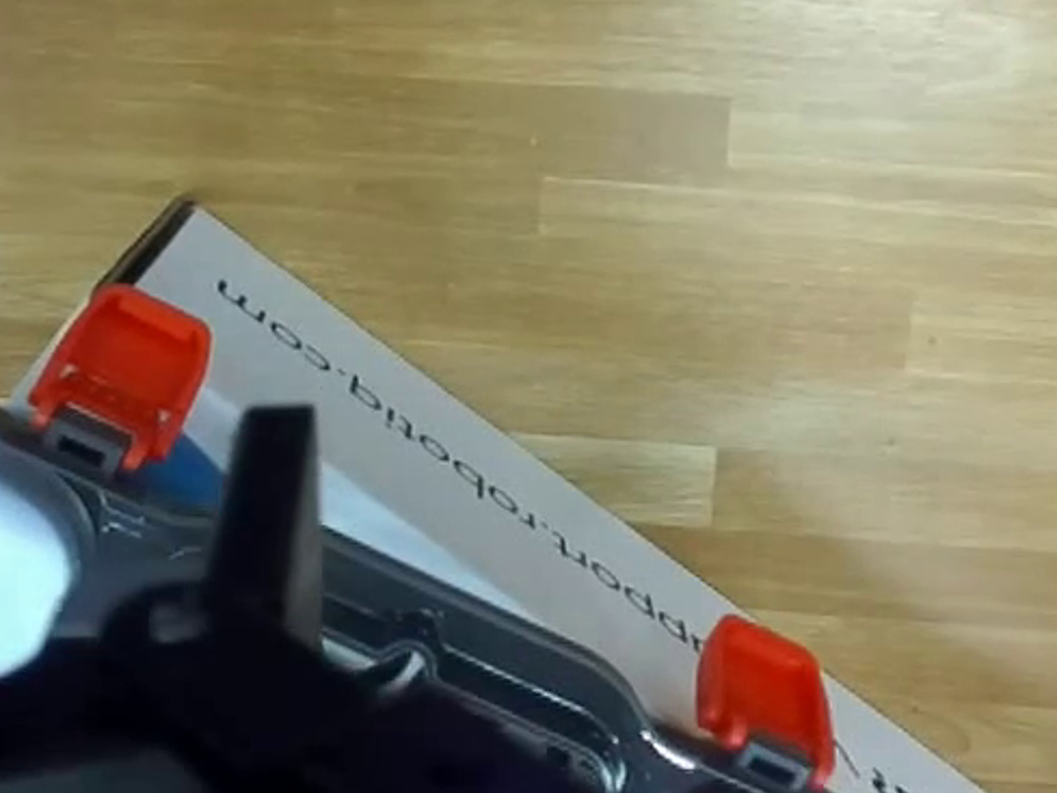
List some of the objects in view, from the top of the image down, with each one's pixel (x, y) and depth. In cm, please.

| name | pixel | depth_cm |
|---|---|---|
| orange object | [132, 364] | 35.6 |
| orange object | [755, 683] | 36.5 |

